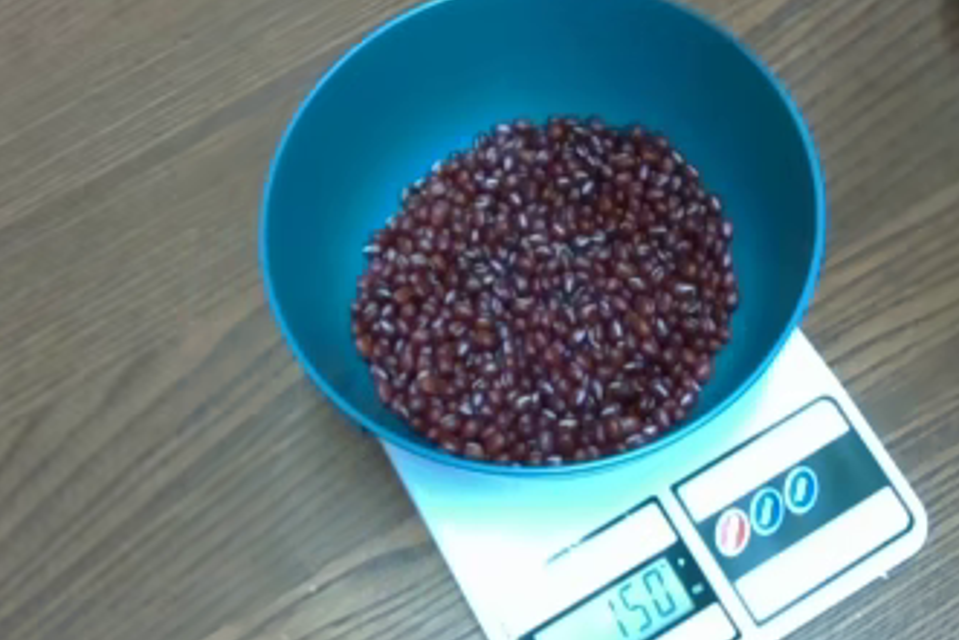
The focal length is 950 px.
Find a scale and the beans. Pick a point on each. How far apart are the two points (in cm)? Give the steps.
Scale: pixel (780, 540), depth ≈ 32.4 cm
Beans: pixel (549, 291), depth ≈ 32.1 cm
Offset in the image plane ≈ 11.7 cm
Depth offset = 32.4 − 32.1 = 0.3 cm
Total distance = √(offset in the image plane² + depth offset²) = √(11.7² + 0.3²) = 11.7 cm
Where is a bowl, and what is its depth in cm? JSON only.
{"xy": [769, 125], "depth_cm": 29.5}
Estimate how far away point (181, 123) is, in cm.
42.2
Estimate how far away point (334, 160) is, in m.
0.31
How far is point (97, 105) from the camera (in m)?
0.43
